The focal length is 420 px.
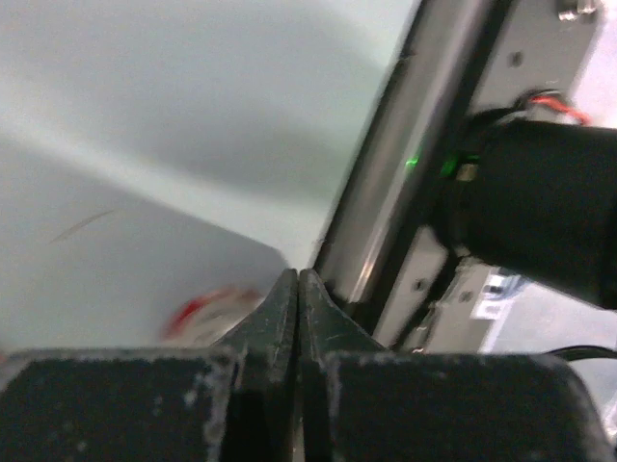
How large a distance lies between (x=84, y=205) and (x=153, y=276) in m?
0.029

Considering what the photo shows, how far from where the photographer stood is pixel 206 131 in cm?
11.9

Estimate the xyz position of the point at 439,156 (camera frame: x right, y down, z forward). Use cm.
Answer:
(5.3, -3.0, 17.0)

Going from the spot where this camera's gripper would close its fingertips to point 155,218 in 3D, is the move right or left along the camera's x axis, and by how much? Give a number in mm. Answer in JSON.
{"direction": "left", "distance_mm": 40}

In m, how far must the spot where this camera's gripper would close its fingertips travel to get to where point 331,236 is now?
0.023

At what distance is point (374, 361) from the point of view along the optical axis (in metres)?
0.034

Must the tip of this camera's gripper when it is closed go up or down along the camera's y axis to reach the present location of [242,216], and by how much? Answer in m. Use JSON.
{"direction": "up", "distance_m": 0.023}

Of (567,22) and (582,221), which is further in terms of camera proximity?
(567,22)

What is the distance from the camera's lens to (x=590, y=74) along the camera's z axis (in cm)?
22.4

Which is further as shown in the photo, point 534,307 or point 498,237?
point 534,307

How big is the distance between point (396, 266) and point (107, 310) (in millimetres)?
110

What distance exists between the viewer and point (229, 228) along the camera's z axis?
13.3 centimetres

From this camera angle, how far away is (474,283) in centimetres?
20.3

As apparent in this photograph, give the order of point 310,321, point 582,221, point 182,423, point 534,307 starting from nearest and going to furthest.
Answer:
point 182,423 → point 310,321 → point 582,221 → point 534,307

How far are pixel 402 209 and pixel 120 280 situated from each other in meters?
0.111

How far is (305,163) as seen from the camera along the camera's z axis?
142 mm

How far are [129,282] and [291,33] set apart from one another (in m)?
0.089

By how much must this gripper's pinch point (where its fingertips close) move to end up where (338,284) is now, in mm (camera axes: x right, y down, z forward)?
(17, 4, 24)

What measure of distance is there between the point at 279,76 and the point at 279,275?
6.8cm

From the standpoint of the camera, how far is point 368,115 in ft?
0.496

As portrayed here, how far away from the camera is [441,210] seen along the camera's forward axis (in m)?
0.168

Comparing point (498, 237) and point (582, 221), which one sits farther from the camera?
point (498, 237)

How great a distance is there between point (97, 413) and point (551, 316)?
0.323 m

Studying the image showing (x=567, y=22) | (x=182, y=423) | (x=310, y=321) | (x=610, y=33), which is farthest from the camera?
(x=610, y=33)

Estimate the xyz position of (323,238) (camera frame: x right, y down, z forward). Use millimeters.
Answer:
(5, 3, 157)

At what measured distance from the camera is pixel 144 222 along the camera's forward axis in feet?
0.383

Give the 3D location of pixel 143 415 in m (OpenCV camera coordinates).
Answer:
(-0.013, 0.014, 0.031)
